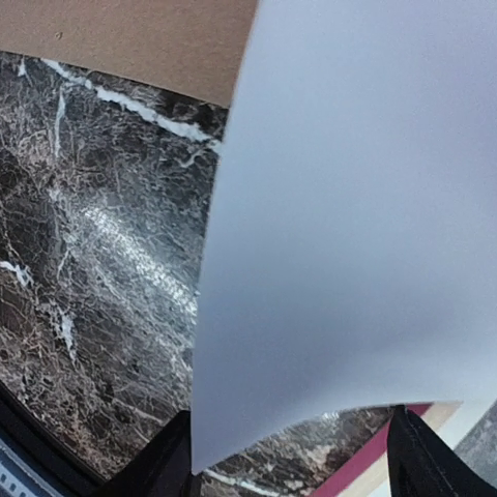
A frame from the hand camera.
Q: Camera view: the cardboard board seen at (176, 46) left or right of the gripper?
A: left
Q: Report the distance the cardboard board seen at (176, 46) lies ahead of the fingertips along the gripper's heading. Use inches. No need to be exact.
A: 4 inches
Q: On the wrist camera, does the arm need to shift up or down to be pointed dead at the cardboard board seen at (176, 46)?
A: up
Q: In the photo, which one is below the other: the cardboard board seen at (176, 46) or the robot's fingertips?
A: the robot's fingertips
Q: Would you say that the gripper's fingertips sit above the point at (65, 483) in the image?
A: yes
